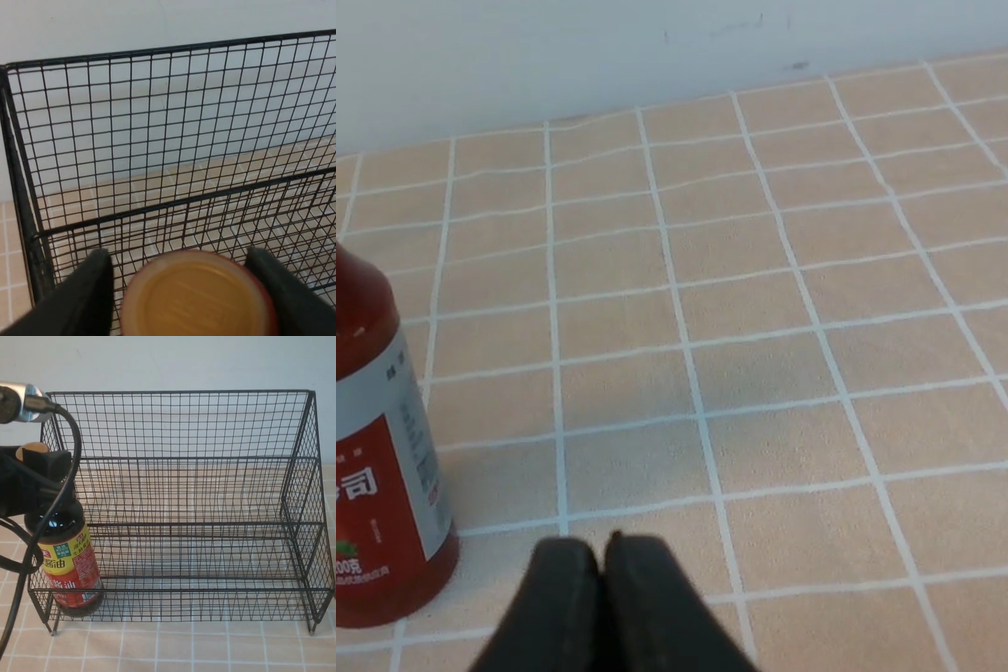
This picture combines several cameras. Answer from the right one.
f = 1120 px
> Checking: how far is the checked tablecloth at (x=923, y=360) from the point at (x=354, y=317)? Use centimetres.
Roughly 20.7 centimetres
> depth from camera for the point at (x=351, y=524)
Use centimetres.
Roughly 28.6 centimetres
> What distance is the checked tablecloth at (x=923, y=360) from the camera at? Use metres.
Roughly 0.393 metres
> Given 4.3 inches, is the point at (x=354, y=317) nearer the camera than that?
No
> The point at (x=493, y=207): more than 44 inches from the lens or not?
No
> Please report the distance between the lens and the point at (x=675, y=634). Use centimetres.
Roughly 9.3 centimetres
